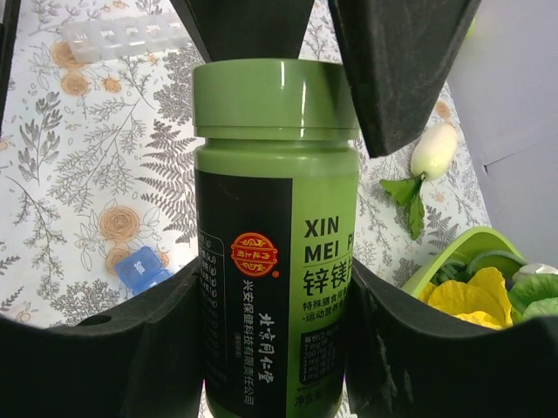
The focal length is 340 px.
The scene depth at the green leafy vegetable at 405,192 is 0.498 metres.
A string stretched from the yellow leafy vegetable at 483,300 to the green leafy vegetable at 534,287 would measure 0.064 metres.
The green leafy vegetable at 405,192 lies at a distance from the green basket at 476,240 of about 0.115 metres.
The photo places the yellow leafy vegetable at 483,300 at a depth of 0.363 metres.
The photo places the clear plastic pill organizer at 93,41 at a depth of 0.395 metres.
